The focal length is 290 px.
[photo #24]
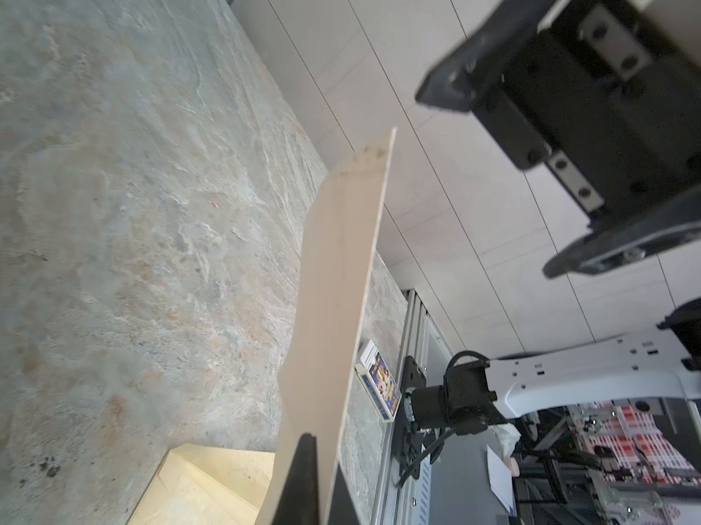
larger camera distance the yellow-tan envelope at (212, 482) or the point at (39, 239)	The yellow-tan envelope at (212, 482).
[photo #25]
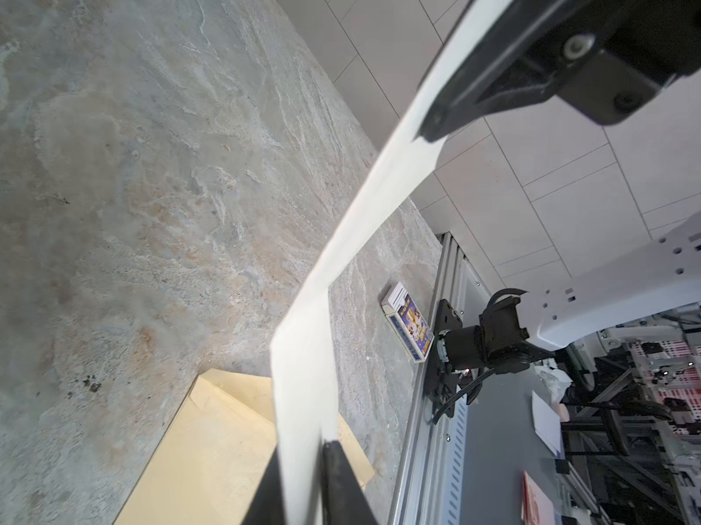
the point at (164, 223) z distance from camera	25.1 cm.
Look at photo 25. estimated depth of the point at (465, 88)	8.6 cm.
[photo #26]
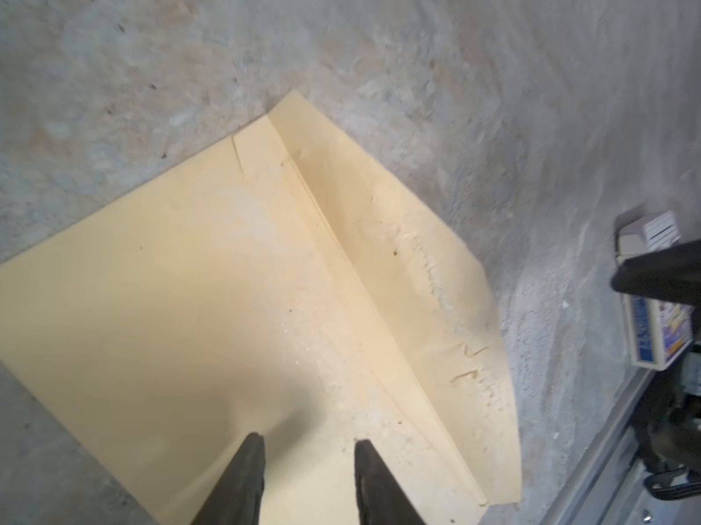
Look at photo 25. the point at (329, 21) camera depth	60.0 cm.
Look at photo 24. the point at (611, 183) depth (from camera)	18.3 cm.
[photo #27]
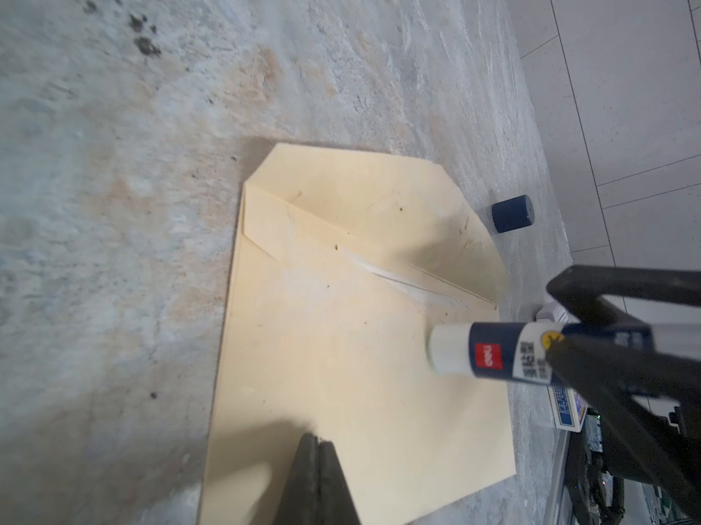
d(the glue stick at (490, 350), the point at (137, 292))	14.0 cm.
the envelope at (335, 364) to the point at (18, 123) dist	10.7 cm.
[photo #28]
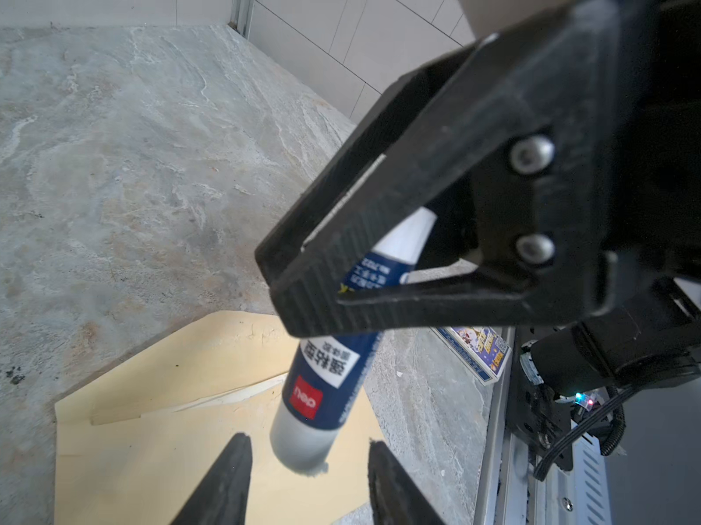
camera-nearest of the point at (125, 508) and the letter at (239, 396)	The point at (125, 508).
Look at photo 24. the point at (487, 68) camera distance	17.1 cm.
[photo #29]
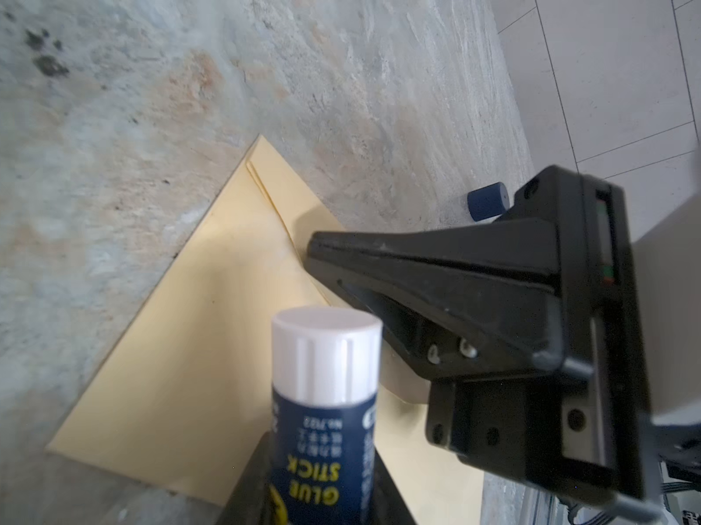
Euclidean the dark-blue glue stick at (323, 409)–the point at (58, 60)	10.6 cm.
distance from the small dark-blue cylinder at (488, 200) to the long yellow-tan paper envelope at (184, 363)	26.3 cm.
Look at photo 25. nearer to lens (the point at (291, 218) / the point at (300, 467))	The point at (300, 467).
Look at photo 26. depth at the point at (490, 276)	18.6 cm.
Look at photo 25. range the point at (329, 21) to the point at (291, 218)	44.8 cm.
